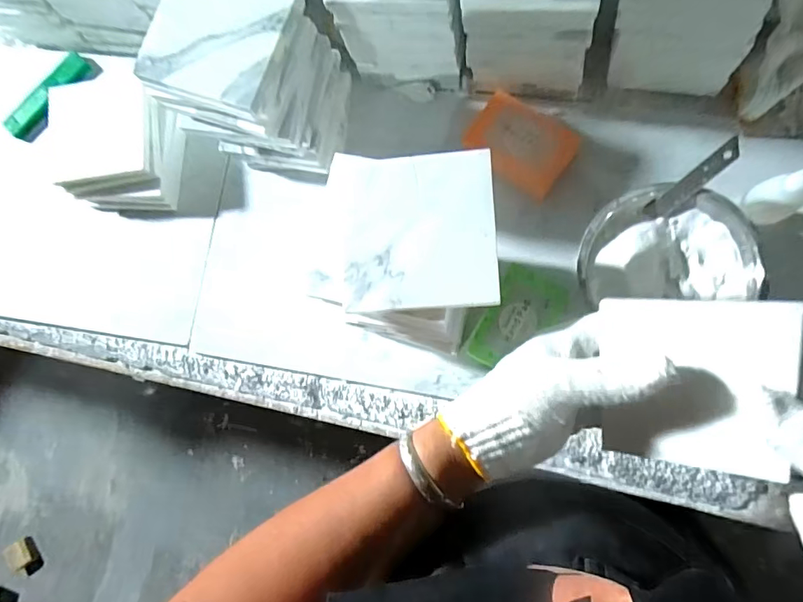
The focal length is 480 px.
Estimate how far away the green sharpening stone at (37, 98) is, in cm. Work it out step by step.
Edges: (87, 58), (11, 136)
Real size ≈ 11.3 cm
Size in pixels = √((87 - 11)² + (136 - 58)²) = 109 px
Distance from the camera = focal length × real size / size in pixels = 480 × 11.3 / 109 = 49.8 cm
